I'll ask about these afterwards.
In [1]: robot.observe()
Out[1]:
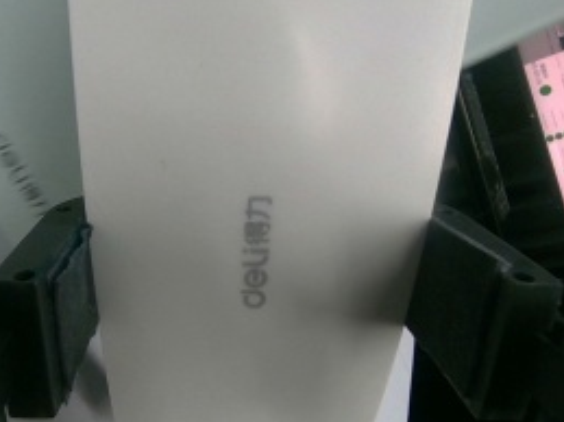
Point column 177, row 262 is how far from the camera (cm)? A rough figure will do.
Point column 177, row 262 sits about 9 centimeters away.
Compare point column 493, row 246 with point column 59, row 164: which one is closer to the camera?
The nearer one is point column 493, row 246.
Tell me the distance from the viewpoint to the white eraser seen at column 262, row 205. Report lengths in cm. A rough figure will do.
Looks like 8 centimeters.
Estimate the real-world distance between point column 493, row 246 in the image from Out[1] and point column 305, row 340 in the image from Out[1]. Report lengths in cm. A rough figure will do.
Around 4 centimeters.
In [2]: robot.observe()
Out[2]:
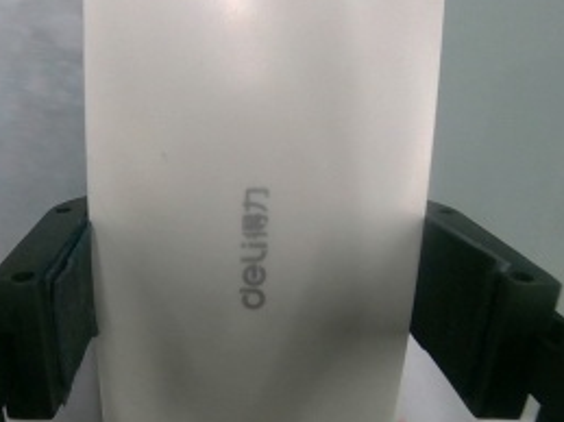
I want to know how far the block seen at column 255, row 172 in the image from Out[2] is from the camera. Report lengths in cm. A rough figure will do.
Somewhere near 8 centimeters.
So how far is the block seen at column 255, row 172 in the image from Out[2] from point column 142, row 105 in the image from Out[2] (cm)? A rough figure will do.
It's about 2 centimeters.
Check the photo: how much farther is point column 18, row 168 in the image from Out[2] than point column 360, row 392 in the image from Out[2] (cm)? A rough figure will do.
My estimate is 3 centimeters.
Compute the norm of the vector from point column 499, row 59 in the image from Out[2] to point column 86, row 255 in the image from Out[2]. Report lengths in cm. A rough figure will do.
Around 23 centimeters, point to point.
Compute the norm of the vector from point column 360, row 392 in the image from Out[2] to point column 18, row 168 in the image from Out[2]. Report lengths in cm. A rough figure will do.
It's about 11 centimeters.
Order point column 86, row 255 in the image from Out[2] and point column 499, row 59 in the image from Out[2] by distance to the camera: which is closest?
The closer one is point column 86, row 255 in the image from Out[2].
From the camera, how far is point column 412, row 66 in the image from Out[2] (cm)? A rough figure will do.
I'd estimate 8 centimeters.
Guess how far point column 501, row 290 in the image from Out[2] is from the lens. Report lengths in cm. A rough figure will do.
Roughly 8 centimeters from the viewpoint.
